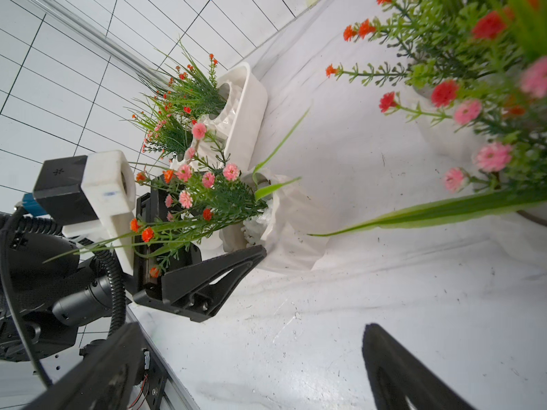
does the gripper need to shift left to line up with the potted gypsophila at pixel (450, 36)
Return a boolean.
false

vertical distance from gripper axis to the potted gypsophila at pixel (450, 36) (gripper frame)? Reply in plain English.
11 cm up in the wrist view.

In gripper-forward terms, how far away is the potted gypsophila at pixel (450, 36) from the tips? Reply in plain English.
Estimated 8 cm.

